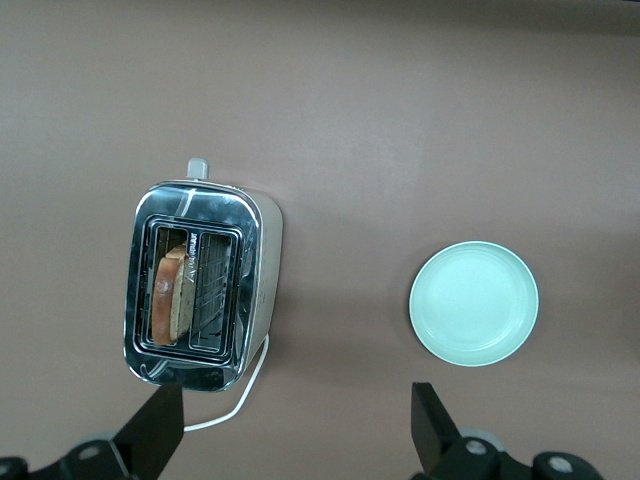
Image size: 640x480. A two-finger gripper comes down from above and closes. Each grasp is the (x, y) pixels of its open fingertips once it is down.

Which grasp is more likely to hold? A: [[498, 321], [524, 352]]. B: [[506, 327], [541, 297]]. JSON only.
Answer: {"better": "A", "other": "slips"}

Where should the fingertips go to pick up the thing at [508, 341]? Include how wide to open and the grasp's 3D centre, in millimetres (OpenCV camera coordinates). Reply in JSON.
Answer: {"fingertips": [[428, 356], [445, 335]], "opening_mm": 43, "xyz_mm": [184, 165, 625]}

